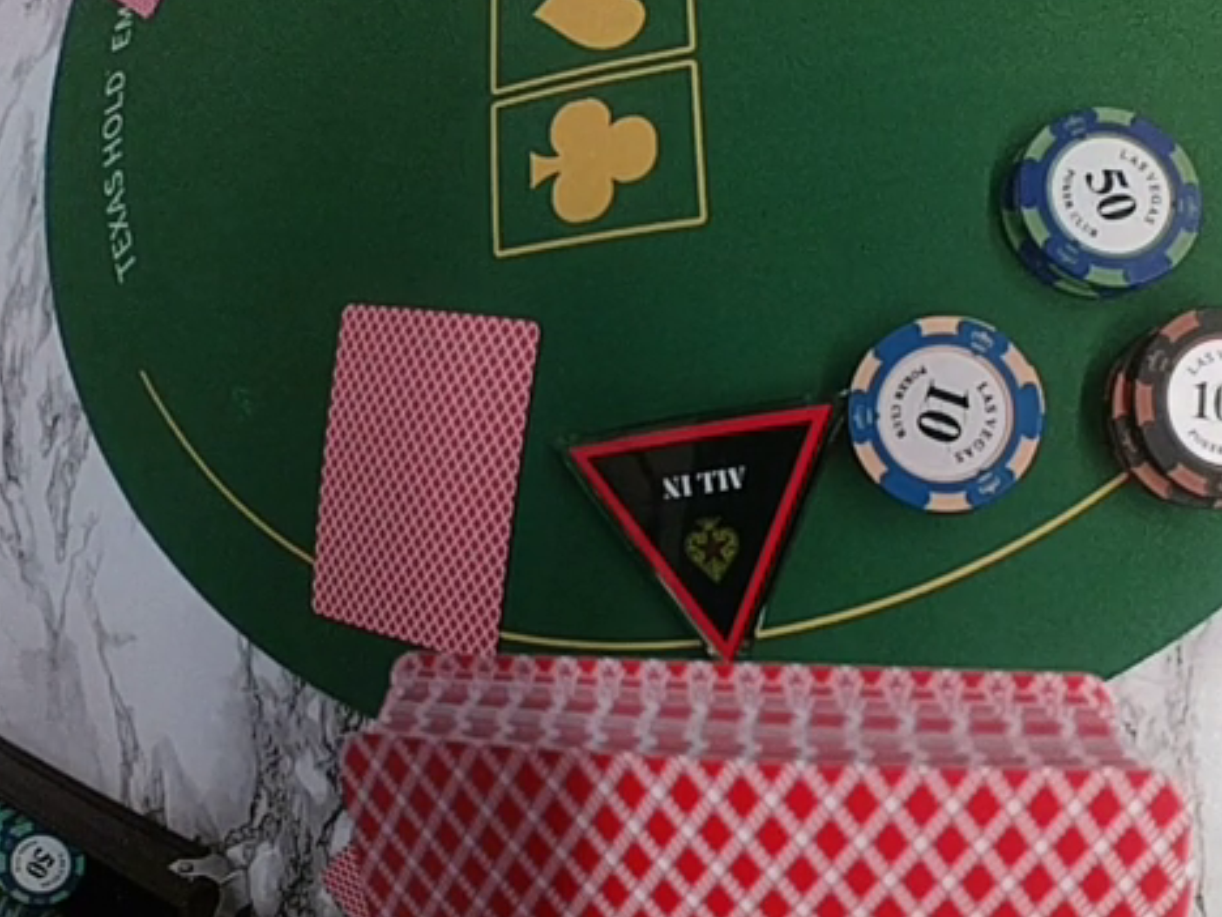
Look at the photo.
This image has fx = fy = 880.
For the poker chip at 949,398, is its width over 0.73 inches?
a. Yes
b. No
Answer: a
How far is the card at 432,395 from where the picture was taken?
a. 31.5 inches
b. 8.5 inches
c. 13.2 inches
d. 20.4 inches
Answer: b
Please give distance of the red-rimmed black triangle at 703,500 from the card at 432,395.
a. 3.2 inches
b. 5.7 inches
Answer: a
the depth at the poker chip at 949,398?
a. 6.8 inches
b. 3.3 inches
Answer: a
